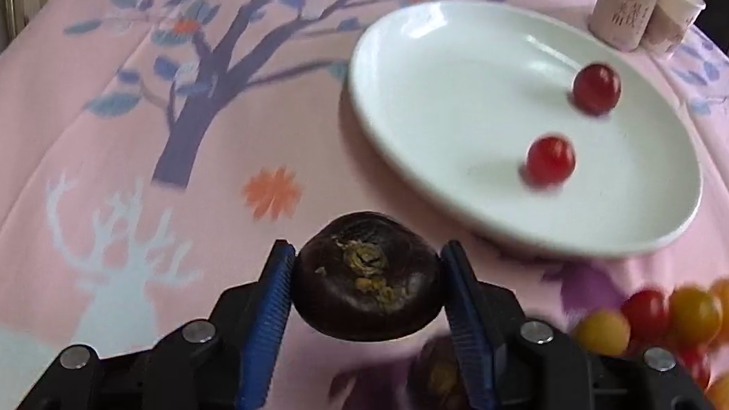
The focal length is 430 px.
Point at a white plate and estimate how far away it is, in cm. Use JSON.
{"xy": [454, 87], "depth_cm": 30.0}
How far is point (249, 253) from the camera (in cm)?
19.8
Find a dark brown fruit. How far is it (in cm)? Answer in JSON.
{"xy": [366, 279], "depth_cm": 10.2}
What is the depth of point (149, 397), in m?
0.056
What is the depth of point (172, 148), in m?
0.241
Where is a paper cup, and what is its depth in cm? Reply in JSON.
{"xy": [676, 5], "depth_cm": 35.8}
